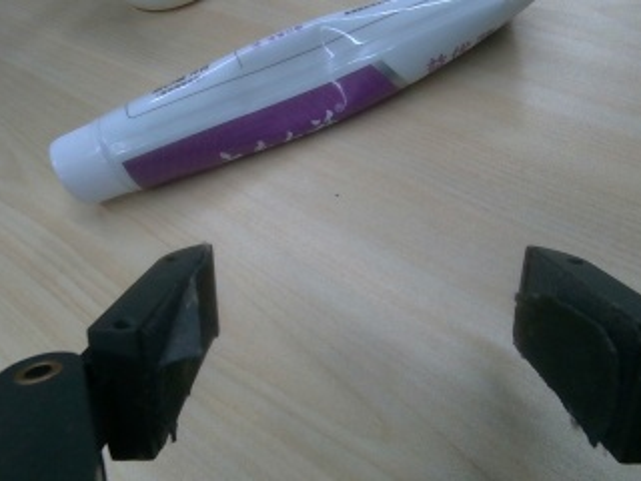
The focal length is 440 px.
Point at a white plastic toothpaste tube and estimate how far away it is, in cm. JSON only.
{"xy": [315, 73], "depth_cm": 16.1}
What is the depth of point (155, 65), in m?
0.219
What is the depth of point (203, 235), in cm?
16.3
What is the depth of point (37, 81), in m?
0.230
